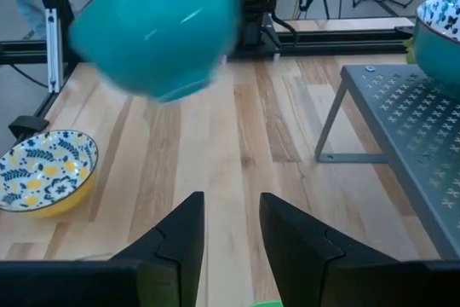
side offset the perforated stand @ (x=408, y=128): right: 15.0 cm
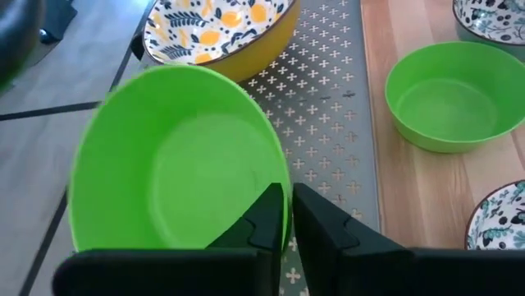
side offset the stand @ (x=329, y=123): right: 3.2 cm
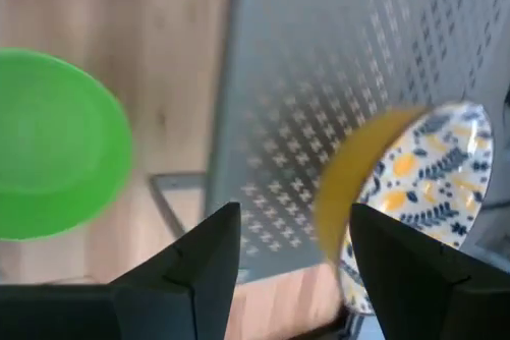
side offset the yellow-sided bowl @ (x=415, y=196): right: 9.0 cm
